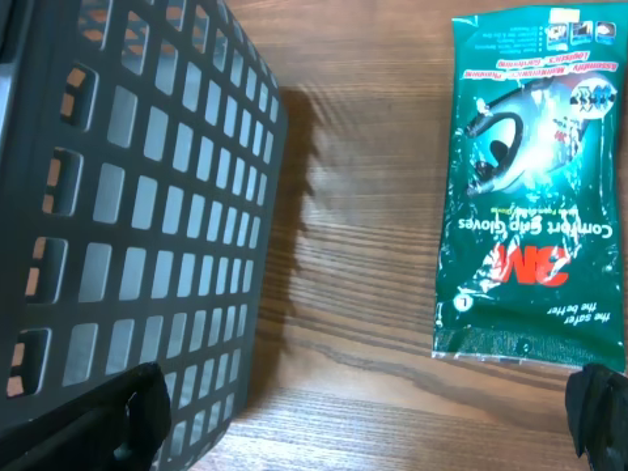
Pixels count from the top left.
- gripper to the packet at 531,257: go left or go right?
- Should be right.
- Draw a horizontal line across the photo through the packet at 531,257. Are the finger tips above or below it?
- In the photo, the finger tips are below the packet at 531,257.
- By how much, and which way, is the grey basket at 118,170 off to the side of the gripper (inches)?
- For the grey basket at 118,170: 4.6 inches left.
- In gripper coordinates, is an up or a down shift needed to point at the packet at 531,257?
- The gripper should go down.
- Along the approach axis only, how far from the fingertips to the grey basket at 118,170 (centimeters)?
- Roughly 11.8 centimeters.
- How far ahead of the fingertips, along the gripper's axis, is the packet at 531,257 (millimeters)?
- About 220 millimeters along the axis.
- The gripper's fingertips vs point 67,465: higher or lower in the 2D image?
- In the 2D image, the gripper's fingertips appear higher than point 67,465.
